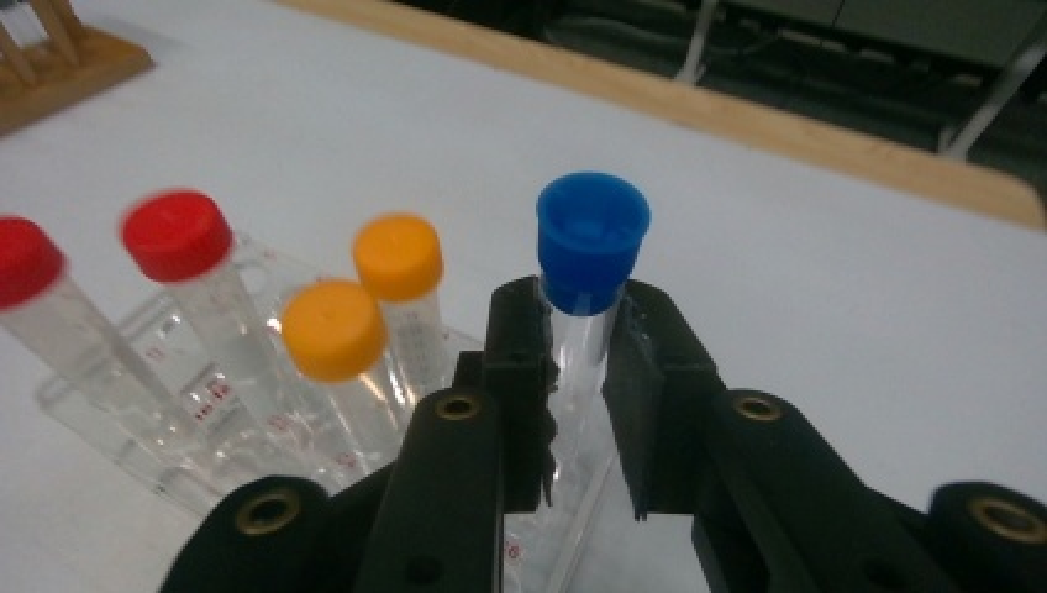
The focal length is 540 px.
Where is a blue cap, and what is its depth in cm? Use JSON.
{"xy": [593, 213], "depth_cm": 6.6}
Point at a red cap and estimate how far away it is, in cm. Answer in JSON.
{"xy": [176, 233], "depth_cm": 11.7}
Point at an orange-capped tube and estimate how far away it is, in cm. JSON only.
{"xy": [398, 258], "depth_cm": 12.4}
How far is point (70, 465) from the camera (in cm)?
20.8
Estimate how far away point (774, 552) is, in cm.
5.2
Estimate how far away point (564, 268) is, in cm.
6.7
